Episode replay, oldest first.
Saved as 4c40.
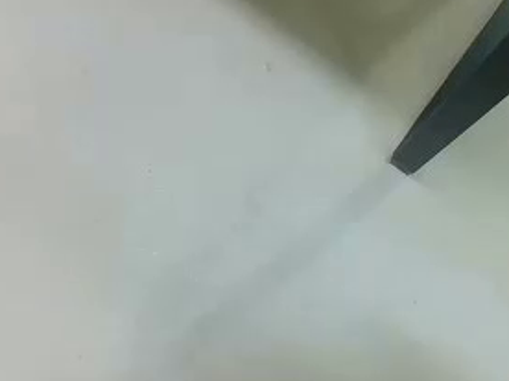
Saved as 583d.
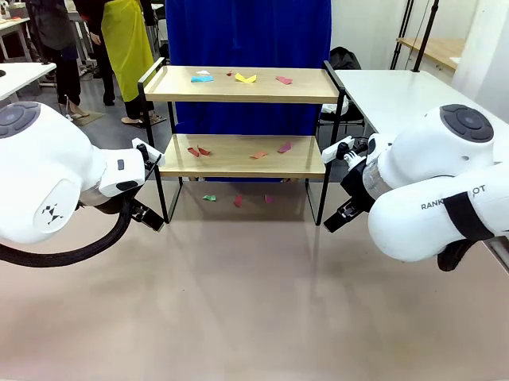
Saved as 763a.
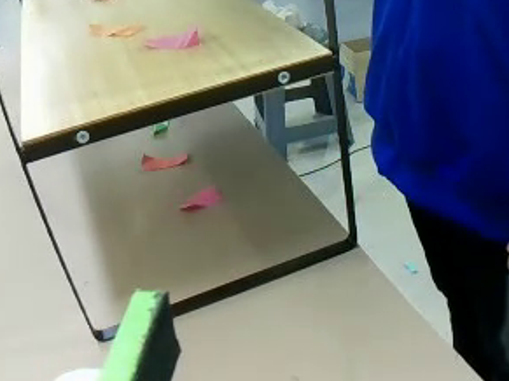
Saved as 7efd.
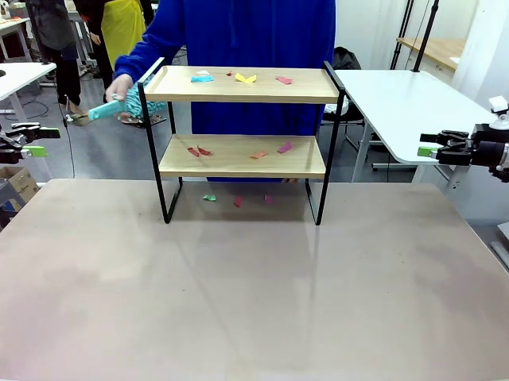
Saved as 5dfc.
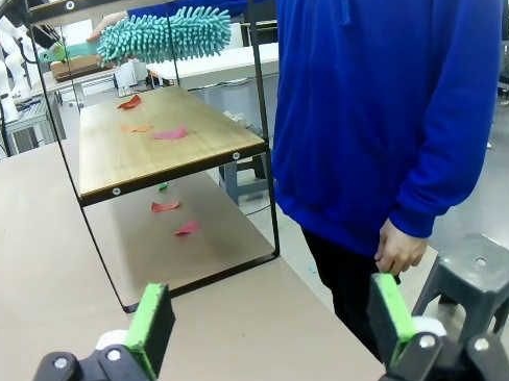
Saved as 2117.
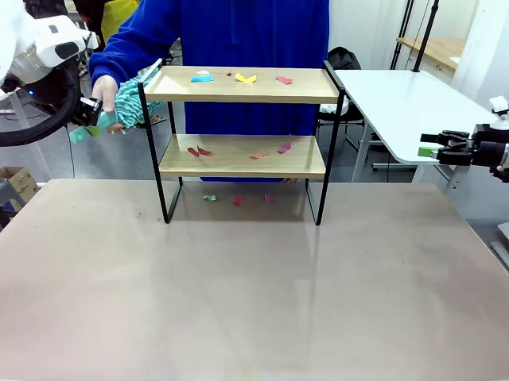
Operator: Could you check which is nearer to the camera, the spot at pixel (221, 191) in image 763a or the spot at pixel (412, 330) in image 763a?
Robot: the spot at pixel (412, 330) in image 763a
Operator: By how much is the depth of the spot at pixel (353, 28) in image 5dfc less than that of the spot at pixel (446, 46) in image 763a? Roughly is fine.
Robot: 3 inches
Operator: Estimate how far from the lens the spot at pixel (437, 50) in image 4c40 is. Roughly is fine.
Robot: 11 inches
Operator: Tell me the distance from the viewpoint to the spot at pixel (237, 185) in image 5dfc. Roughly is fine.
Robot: 91 inches
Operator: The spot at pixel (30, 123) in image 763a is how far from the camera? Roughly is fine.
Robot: 15 inches
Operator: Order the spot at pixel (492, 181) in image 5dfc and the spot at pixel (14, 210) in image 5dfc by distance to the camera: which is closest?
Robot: the spot at pixel (14, 210) in image 5dfc
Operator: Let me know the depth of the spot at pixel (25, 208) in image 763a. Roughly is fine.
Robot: 24 inches
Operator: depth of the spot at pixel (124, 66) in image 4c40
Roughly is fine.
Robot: 11 inches
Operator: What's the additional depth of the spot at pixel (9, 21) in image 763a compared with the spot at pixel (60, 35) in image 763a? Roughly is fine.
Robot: 112 inches
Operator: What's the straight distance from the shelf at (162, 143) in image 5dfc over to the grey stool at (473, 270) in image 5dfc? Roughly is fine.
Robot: 38 inches
